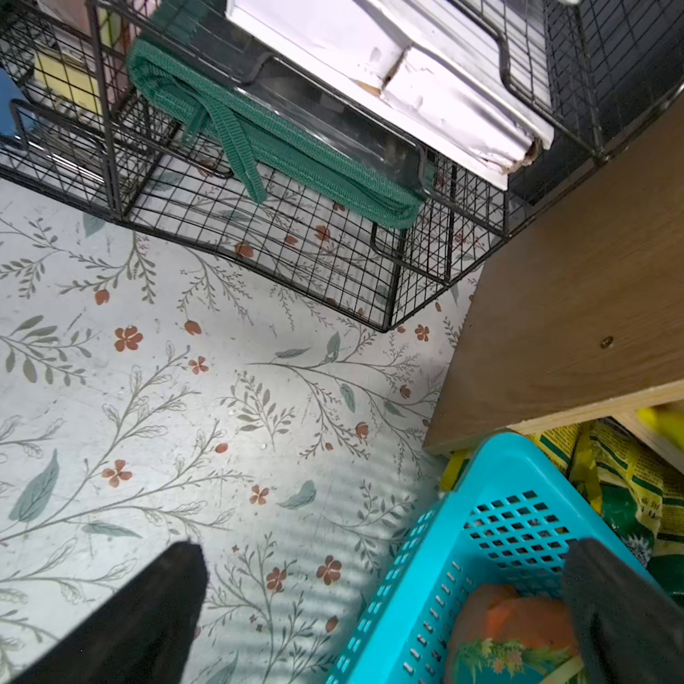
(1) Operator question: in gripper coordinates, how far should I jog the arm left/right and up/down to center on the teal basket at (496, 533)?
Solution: Right by 8.6 centimeters / down by 15.9 centimeters
